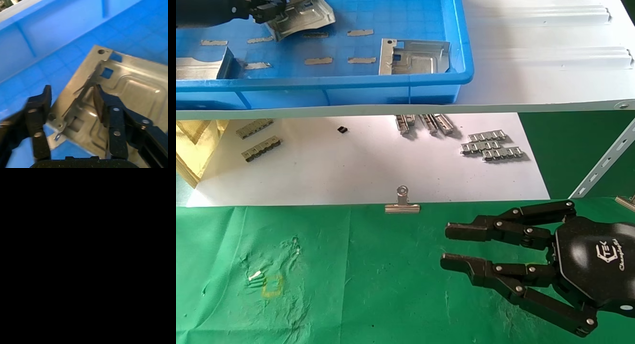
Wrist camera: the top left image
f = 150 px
Q1. How far does the camera sit from the spot at <80, 126> (millimetres)? Leave out the unit.
A1. 169

Q2. How far does the spot at <163, 78> lie from the point of view of this shot (millimetres)? Leave out the unit.
A2. 192

Q3. What's the z-distance of the spot at <68, 103> from the camera (millimetres)? Leave out the unit.
A3. 161

Q4. What distance separates the spot at <59, 114> from the camera (millimetres)? Leave out the unit.
A4. 155

